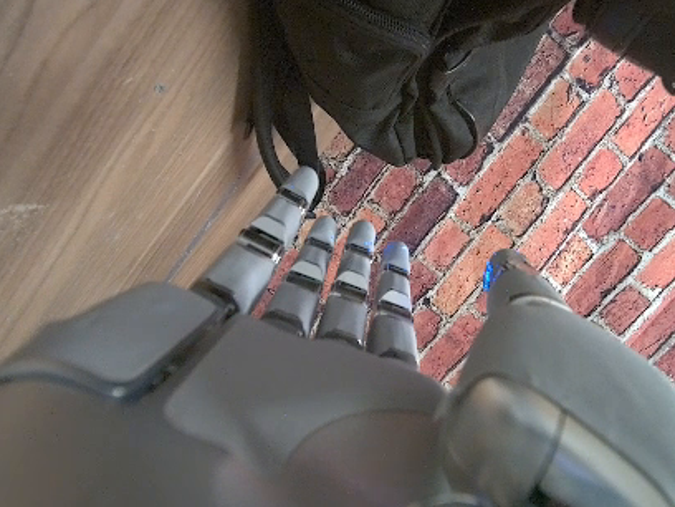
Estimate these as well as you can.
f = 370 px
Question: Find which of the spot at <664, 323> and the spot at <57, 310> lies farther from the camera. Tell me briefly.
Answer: The spot at <664, 323>.

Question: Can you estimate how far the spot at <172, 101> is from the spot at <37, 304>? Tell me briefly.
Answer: Looks like 179 millimetres.

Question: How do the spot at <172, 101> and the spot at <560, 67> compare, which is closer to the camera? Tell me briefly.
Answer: It's the spot at <172, 101>.

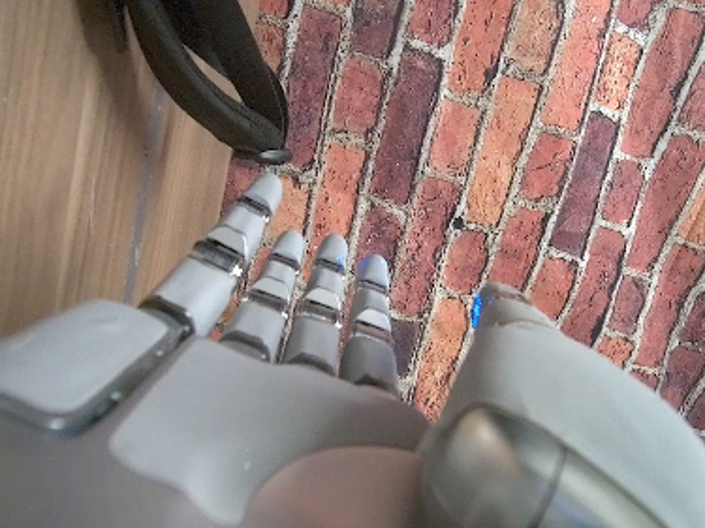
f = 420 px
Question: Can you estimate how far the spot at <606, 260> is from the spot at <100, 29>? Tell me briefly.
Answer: Looks like 674 millimetres.

